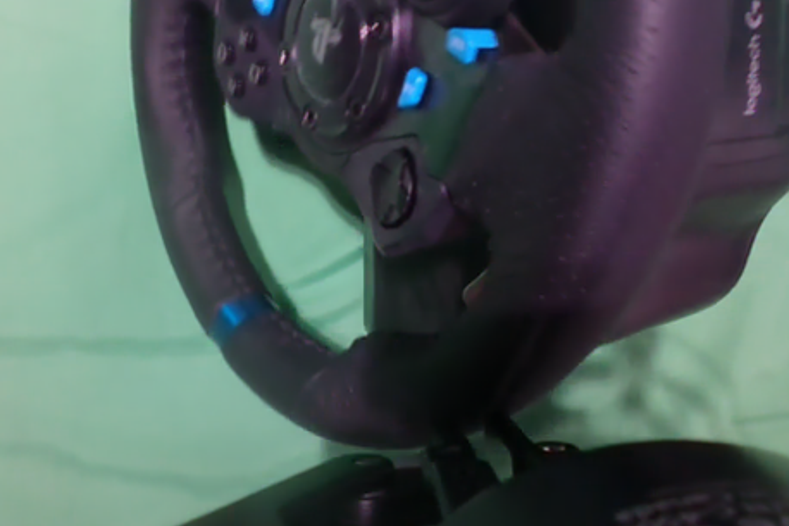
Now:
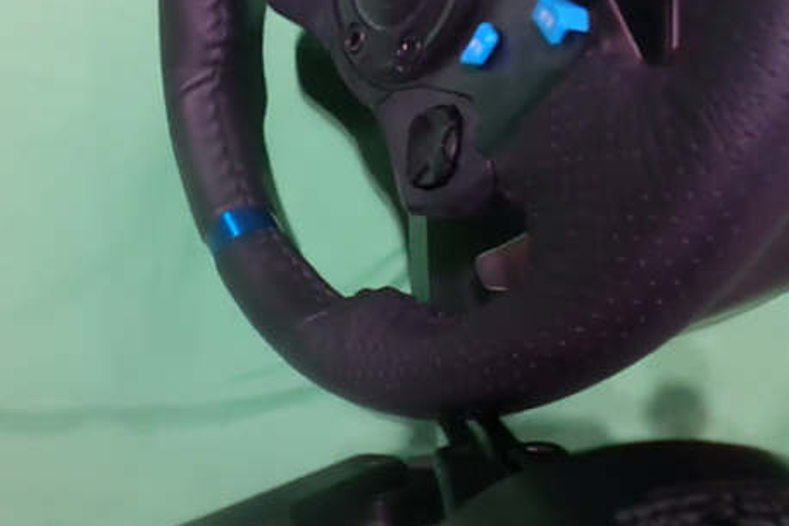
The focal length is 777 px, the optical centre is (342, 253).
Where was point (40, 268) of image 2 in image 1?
[22, 204]
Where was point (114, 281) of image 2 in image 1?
[91, 221]
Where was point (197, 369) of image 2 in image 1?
[166, 306]
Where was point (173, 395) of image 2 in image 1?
[143, 329]
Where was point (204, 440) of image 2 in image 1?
[171, 370]
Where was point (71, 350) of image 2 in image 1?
[50, 283]
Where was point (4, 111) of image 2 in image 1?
out of view
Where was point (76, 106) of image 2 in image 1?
[59, 51]
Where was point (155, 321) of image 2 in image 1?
[129, 260]
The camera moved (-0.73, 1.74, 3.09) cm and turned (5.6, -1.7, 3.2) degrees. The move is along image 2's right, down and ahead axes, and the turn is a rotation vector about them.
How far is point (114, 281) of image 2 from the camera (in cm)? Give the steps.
Same point in image 1: (91, 221)
Lens distortion: small
With the camera's turn undone = (91, 221) rotated by (-5.6, 1.7, -3.2) degrees = (117, 310)
Disparity in y = 310 - 281 = 29 px
Pixels from centre = 310 - 253 = 57 px
Depth = (focal length * move down - pixels from centre * move ahead) / disparity = (777 * 1.74 - 57 * 3.09) / 29 = (1351.98 - 176.13) / 29 = 1175.85 / 29 = 40.5 cm
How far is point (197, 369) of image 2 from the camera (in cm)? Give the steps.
Same point in image 1: (166, 306)
Lens distortion: small
With the camera's turn undone = (166, 306) rotated by (-5.6, 1.7, -3.2) degrees = (193, 392)
Disparity in y = 392 - 369 = 23 px
Pixels from centre = 392 - 253 = 139 px
Depth = (focal length * move down - pixels from centre * move ahead) / disparity = (777 * 1.74 - 139 * 3.09) / 23 = (1351.98 - 429.51) / 23 = 922.47 / 23 = 40.1 cm
